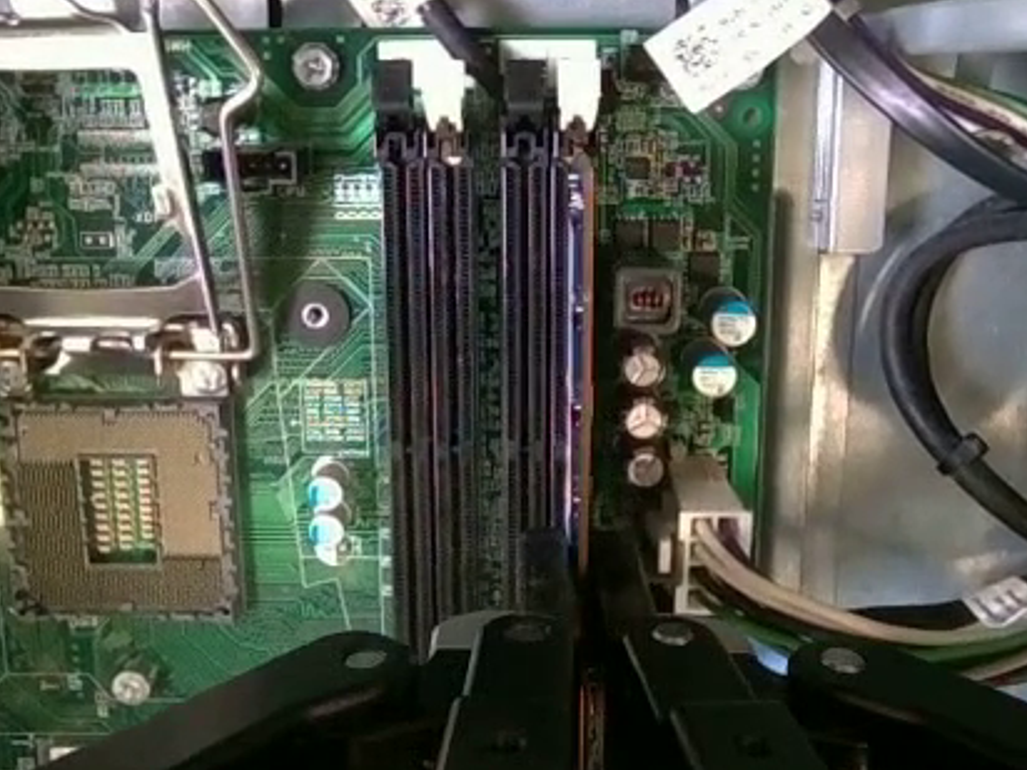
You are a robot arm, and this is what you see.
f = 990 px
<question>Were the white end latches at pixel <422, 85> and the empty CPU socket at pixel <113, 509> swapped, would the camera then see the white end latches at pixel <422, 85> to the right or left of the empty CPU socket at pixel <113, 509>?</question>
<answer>left</answer>
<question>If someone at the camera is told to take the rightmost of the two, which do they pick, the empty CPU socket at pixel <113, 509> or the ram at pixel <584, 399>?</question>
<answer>the ram</answer>
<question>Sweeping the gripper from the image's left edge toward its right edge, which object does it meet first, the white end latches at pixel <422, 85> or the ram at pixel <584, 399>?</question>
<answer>the white end latches</answer>
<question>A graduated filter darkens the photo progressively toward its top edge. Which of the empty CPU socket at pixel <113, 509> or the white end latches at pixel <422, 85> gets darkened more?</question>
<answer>the white end latches</answer>
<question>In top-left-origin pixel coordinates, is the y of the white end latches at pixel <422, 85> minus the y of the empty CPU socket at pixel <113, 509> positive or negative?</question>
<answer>negative</answer>
